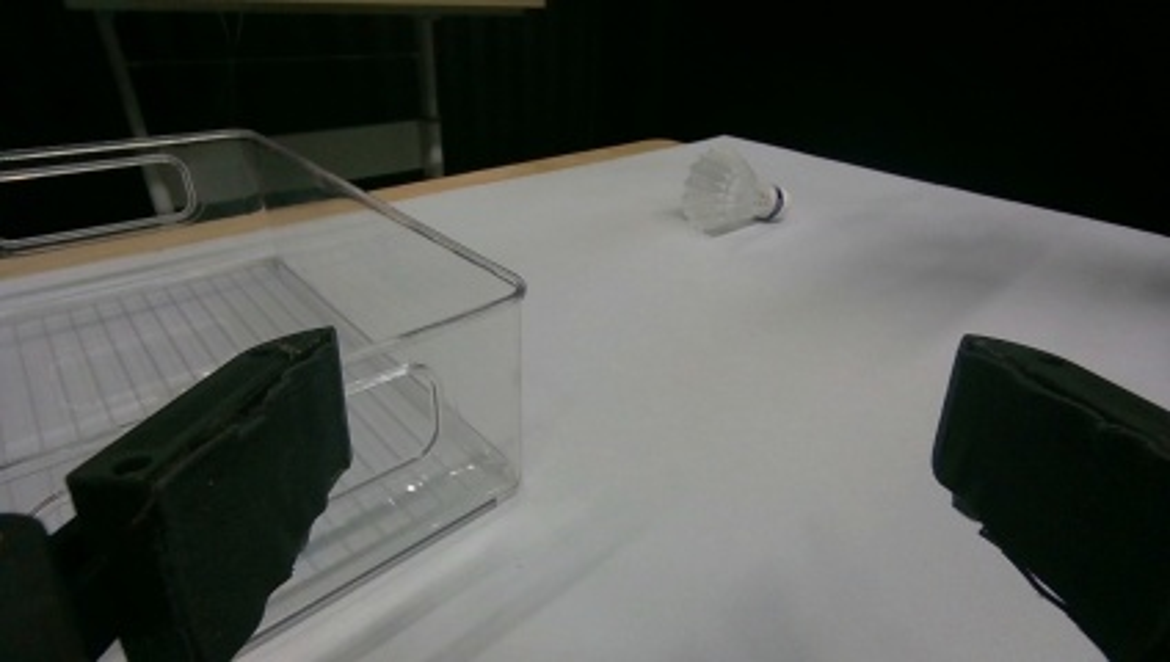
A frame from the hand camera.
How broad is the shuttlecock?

Best guess: 6.2 cm.

